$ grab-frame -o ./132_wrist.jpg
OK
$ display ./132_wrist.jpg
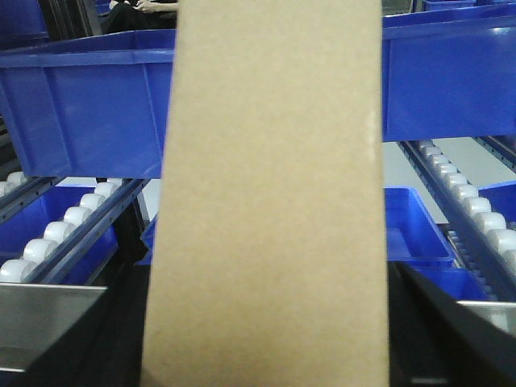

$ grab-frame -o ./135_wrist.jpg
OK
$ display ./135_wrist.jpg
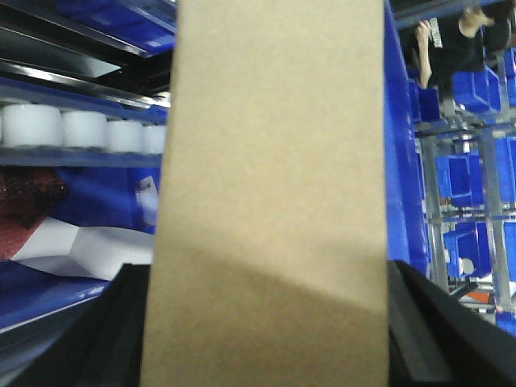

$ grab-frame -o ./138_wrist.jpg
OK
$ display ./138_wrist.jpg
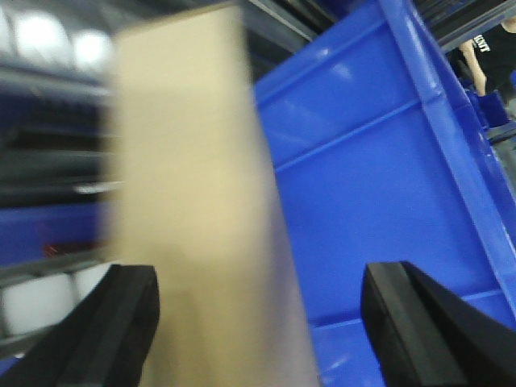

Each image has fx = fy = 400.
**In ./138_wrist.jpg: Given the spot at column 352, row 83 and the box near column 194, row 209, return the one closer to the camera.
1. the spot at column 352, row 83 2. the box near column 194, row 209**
2

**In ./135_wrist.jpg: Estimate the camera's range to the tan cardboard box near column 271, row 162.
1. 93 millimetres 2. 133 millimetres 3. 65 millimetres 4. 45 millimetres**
1

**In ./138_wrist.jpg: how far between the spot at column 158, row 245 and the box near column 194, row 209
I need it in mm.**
21 millimetres

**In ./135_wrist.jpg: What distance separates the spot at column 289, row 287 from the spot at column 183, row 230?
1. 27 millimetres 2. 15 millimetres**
1

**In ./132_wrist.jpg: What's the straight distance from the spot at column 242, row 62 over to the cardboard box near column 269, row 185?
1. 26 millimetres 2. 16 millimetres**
1

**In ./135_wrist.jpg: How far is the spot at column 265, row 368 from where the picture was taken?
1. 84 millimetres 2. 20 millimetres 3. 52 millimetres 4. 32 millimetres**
1

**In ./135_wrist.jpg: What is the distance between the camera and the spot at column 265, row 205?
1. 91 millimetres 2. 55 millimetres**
1

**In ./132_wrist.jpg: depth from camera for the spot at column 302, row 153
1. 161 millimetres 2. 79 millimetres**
2

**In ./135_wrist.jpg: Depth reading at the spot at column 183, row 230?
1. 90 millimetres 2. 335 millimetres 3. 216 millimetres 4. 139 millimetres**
1

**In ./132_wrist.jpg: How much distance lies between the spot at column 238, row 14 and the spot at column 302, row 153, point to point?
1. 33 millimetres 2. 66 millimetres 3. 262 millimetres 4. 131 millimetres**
1

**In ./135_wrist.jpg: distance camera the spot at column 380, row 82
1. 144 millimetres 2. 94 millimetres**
2

